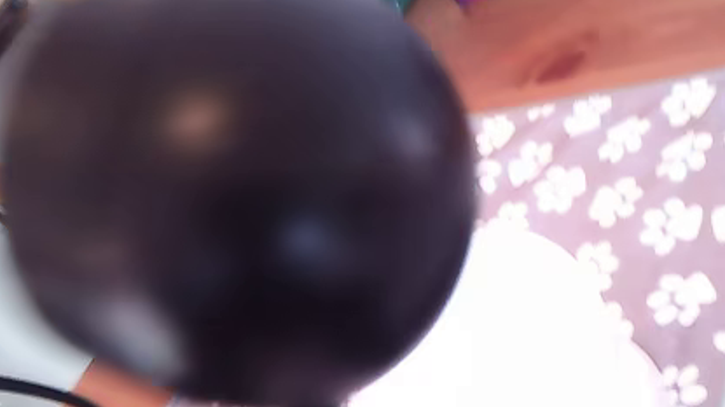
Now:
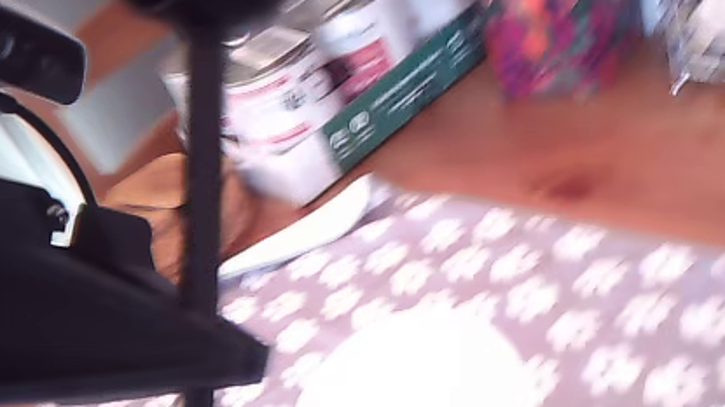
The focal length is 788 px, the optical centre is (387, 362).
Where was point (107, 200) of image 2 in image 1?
hidden
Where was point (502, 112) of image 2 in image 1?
[463, 22]
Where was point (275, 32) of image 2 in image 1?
hidden
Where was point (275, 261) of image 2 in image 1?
hidden
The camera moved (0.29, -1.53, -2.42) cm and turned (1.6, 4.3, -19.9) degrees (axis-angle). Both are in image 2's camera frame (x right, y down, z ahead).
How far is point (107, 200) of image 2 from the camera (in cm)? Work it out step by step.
Match in image 1: hidden, so can't triangulate
Estimated depth ≈ 77.6 cm
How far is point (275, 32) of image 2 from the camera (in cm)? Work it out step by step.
Match in image 1: hidden, so can't triangulate
Estimated depth ≈ 71.8 cm
